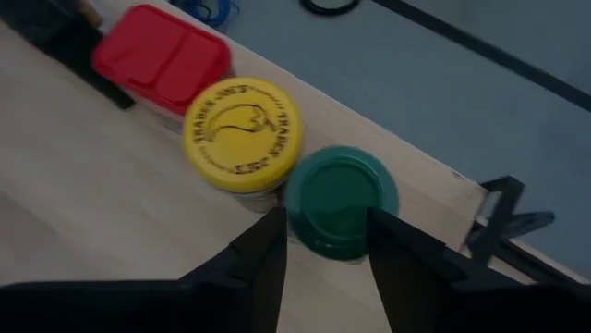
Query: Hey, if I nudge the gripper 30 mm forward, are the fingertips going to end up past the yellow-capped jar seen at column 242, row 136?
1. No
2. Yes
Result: 2.
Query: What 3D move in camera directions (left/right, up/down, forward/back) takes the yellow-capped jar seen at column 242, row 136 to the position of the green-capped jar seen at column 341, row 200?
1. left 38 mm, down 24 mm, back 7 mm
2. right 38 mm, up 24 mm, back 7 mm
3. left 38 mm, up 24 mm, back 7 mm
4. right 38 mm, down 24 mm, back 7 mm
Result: 4.
